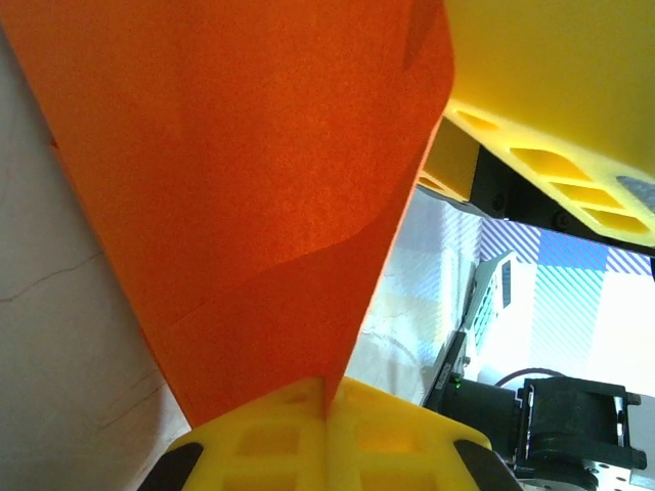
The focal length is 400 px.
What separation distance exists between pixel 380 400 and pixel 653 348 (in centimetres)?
67.8

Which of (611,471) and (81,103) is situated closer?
(81,103)

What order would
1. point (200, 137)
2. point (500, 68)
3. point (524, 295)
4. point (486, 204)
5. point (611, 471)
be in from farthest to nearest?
point (524, 295) > point (611, 471) > point (486, 204) > point (200, 137) > point (500, 68)

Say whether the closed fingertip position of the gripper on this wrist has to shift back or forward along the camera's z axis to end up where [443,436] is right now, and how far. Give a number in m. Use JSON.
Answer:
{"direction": "back", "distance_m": 0.028}

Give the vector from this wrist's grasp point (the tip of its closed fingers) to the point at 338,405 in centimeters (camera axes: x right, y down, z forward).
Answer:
(0.2, -0.5, -1.8)

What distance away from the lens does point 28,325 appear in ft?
0.21

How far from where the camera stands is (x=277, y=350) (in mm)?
91

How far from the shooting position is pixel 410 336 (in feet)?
0.91

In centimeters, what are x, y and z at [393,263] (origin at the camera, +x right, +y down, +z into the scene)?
(4.0, 0.9, 22.5)

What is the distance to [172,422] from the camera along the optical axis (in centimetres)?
9.2

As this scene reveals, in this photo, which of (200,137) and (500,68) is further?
(200,137)

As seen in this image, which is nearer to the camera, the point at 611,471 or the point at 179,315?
the point at 179,315

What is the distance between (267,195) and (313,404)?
1.66 inches

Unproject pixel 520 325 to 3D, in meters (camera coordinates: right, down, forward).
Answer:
(0.318, 0.126, 0.640)

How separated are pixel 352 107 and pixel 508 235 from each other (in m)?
0.60

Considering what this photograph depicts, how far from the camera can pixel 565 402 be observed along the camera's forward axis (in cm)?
32.4

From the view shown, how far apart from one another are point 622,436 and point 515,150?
1.126ft

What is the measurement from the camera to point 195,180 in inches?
3.13

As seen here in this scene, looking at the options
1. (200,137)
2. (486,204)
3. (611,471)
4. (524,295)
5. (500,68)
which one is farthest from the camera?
(524,295)

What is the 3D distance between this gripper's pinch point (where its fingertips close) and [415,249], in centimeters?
18.2

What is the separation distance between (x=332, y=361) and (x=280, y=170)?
4.1cm

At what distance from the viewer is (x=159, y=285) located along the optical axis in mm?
80

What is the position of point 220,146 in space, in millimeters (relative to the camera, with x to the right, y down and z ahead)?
(-20, -20, 79)

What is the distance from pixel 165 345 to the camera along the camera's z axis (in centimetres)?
8.4

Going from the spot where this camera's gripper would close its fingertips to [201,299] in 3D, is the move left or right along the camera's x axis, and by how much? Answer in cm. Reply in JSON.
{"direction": "left", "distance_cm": 2.7}

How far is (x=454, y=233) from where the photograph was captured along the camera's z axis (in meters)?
0.38

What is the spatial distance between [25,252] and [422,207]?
0.23 meters
